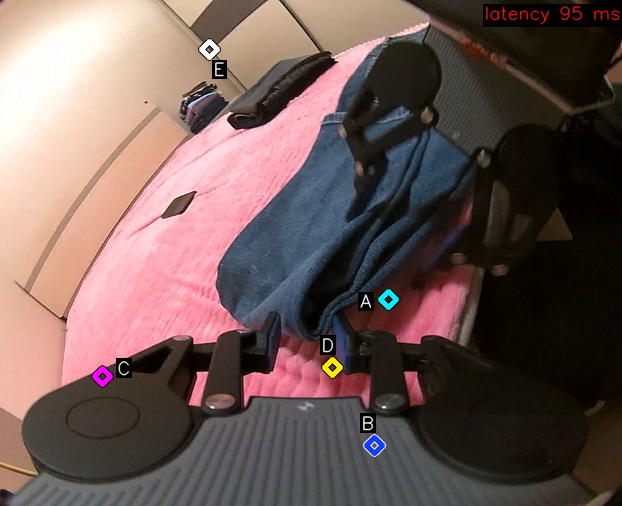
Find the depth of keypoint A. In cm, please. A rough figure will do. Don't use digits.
twenty-one centimetres
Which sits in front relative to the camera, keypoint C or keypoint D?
keypoint C
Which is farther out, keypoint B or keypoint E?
keypoint E
